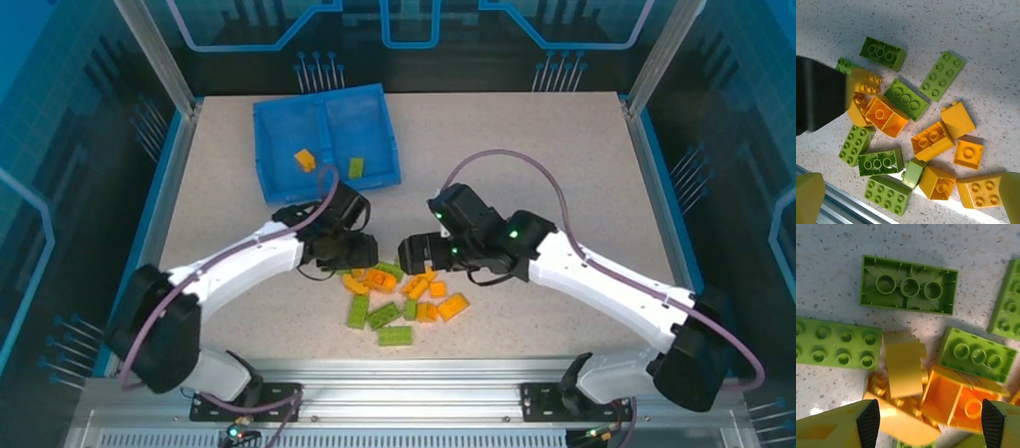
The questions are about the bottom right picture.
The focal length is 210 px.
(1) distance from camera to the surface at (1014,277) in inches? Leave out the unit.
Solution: 6
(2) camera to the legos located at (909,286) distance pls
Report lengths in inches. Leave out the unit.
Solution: 6
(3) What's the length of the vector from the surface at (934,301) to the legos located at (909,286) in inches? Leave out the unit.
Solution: 1
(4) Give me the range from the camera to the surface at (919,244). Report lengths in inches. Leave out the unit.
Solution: 6
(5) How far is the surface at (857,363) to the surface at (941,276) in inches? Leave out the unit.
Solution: 3
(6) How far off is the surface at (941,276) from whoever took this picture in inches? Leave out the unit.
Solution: 6
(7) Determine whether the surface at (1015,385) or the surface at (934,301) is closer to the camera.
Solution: surface at (934,301)
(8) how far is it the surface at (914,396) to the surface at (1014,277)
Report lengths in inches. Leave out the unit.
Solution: 5
